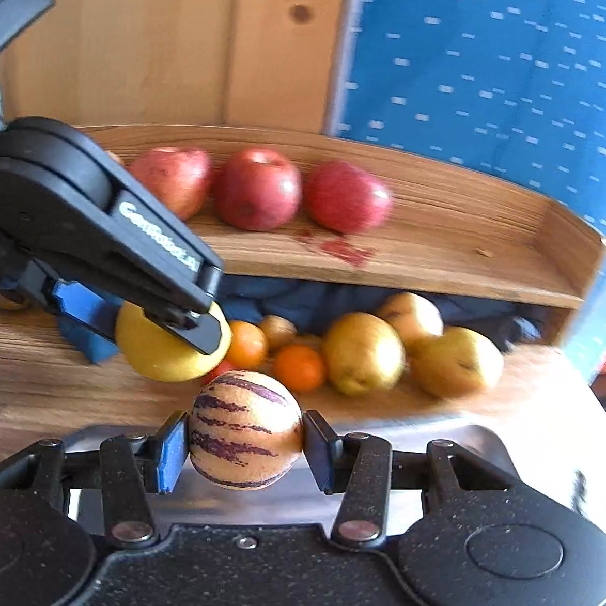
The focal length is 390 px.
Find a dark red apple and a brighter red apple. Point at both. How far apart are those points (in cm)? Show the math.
Dark red apple: at (257, 190), depth ≈ 26.2 cm
Brighter red apple: at (177, 174), depth ≈ 25.7 cm
Offset in the image plane ≈ 5.8 cm
Depth offset = 26.2 - 25.7 = 0.5 cm
Straight-line distance = sqrt(offset in the image plane^2 + depth offset^2) = sqrt(5.8^2 + 0.5^2) = 5.8 cm
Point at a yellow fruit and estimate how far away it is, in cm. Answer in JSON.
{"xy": [363, 352], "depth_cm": 23.2}
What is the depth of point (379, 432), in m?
0.223
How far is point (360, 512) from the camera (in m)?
0.062
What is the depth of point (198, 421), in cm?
12.7
